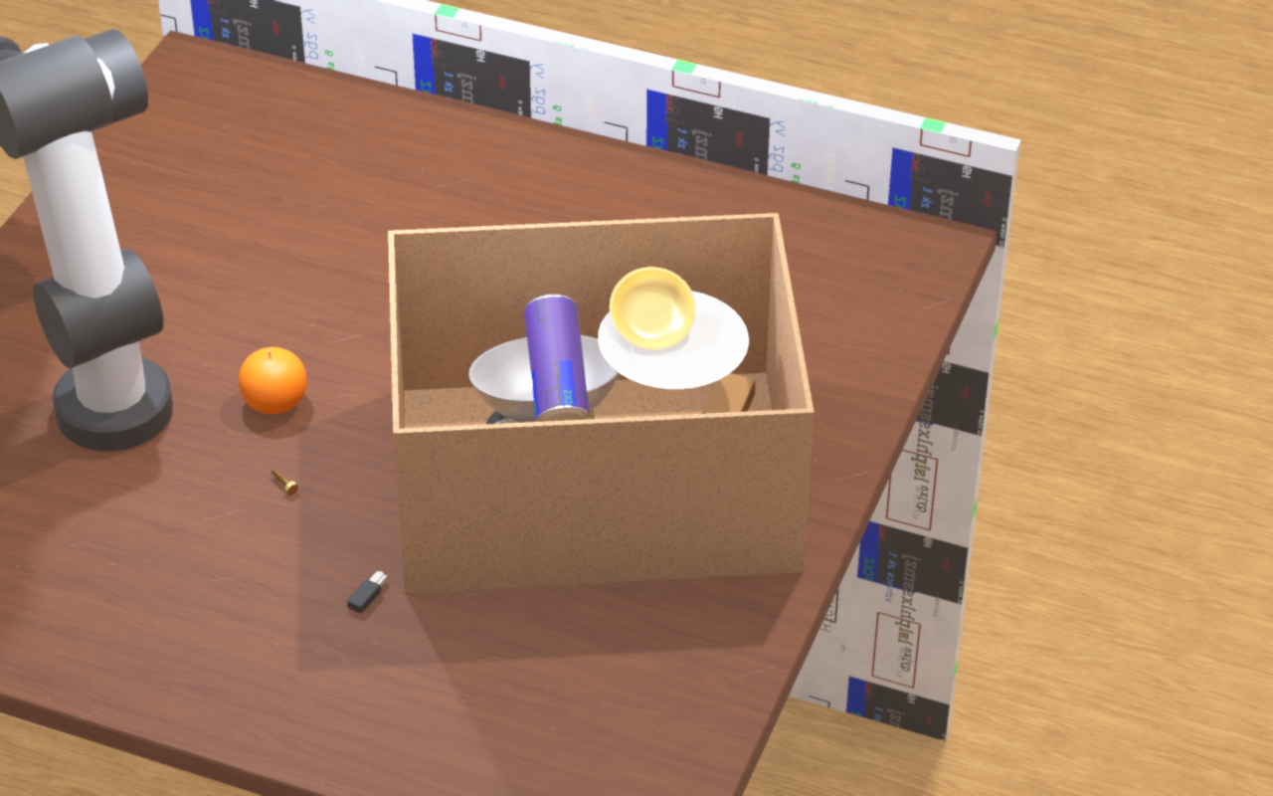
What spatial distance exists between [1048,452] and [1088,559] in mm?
224

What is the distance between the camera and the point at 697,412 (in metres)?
3.10

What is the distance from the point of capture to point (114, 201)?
132.36 inches

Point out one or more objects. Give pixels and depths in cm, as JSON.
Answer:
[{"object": "box", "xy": [731, 395], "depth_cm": 300.9}, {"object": "plate", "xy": [685, 358], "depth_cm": 296.2}]

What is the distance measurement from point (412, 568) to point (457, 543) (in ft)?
0.18

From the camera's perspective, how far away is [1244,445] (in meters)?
4.36

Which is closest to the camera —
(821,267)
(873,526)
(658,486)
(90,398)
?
(658,486)

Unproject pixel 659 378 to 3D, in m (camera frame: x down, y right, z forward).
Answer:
(-0.019, 0.023, 2.932)

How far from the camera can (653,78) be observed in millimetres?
3373

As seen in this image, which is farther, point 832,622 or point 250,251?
point 832,622

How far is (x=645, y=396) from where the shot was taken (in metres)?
3.12

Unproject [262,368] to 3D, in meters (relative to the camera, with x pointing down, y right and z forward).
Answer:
(-0.031, -0.392, 3.060)

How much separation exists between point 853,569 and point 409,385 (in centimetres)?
87.4

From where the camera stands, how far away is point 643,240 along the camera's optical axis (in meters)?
3.01

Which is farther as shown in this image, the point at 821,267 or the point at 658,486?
the point at 821,267

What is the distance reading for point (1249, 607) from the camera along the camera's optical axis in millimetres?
4115

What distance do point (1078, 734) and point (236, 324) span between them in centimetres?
137.7

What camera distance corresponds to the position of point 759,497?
112.58 inches
